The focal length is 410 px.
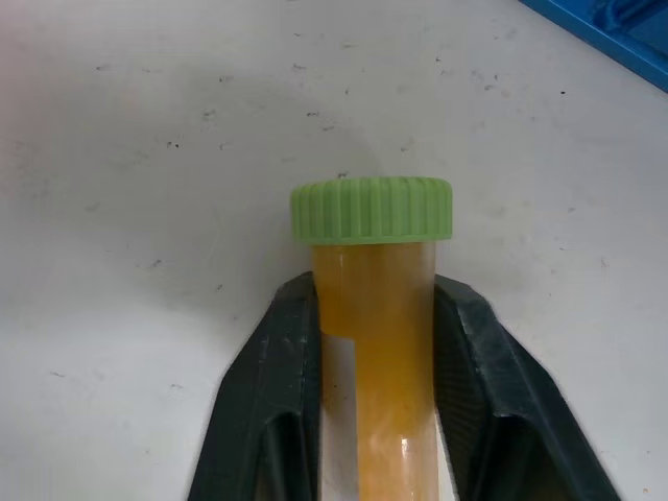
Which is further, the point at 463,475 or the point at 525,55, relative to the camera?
the point at 525,55

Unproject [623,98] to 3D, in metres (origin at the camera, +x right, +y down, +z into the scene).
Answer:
(0.078, -0.042, 0.109)

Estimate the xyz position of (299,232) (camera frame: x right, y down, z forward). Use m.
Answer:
(-0.007, -0.004, 0.084)

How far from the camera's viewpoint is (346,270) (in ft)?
0.268

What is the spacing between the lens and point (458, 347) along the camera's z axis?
2.79 inches

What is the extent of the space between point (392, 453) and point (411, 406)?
10 mm

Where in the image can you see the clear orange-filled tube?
[372,313]

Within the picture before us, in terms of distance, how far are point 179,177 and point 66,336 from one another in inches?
1.89

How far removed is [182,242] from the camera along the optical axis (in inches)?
3.94

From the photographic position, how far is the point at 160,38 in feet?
0.318

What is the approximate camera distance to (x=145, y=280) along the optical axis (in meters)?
0.100

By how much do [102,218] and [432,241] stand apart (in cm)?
7.8

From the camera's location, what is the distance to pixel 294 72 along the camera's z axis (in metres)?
0.100

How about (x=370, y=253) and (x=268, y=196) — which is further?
(x=268, y=196)

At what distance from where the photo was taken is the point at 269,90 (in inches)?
3.94

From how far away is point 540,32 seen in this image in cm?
10.6

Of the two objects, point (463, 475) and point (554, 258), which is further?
point (554, 258)
